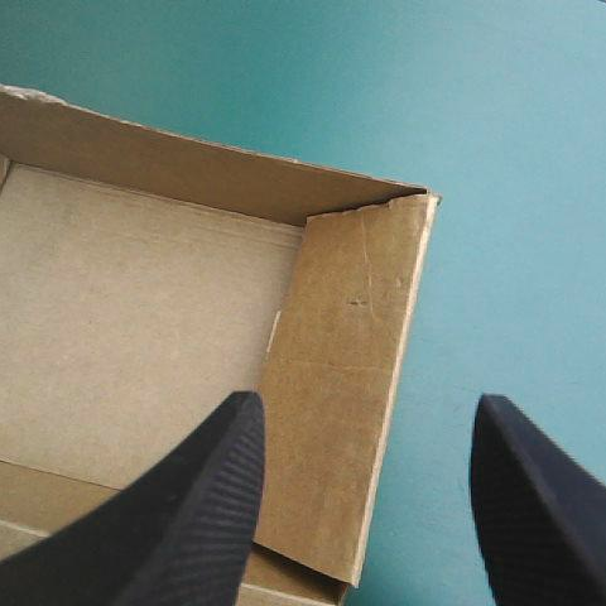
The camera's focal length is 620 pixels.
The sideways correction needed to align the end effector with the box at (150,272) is fourteen centimetres to the left.
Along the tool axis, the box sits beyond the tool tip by twenty-seven centimetres.
